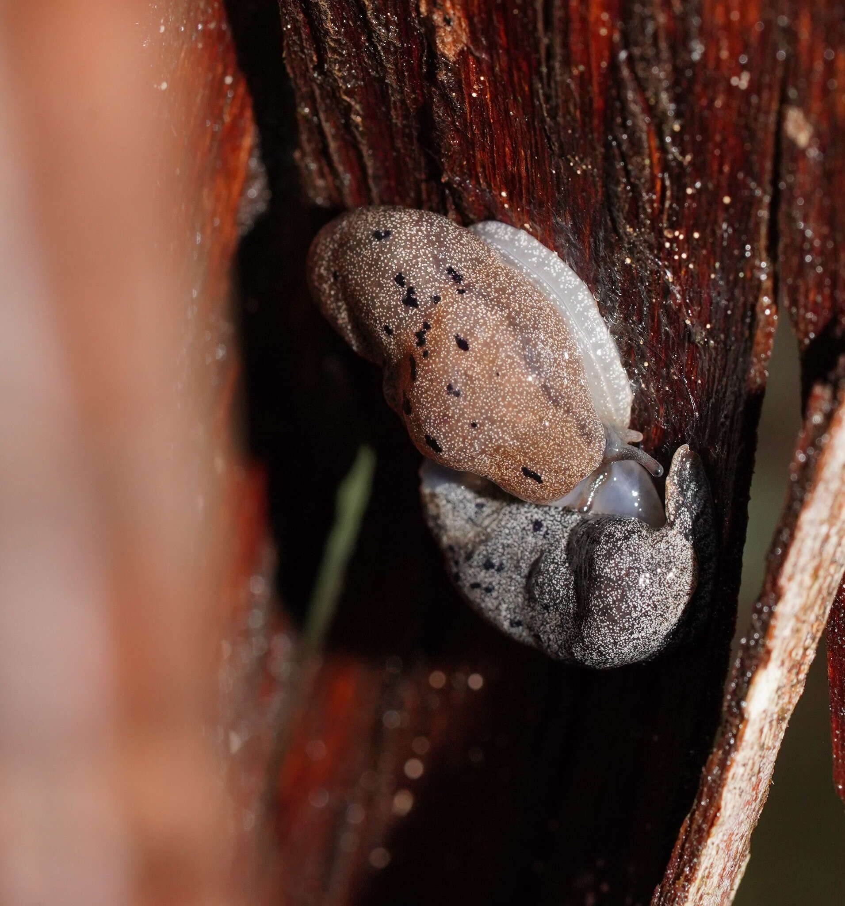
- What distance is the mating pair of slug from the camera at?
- approximately 6.7 cm
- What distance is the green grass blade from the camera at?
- approximately 9.4 cm
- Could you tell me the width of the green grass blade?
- approximately 0.2 cm
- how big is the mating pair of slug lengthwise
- approximately 2.6 cm
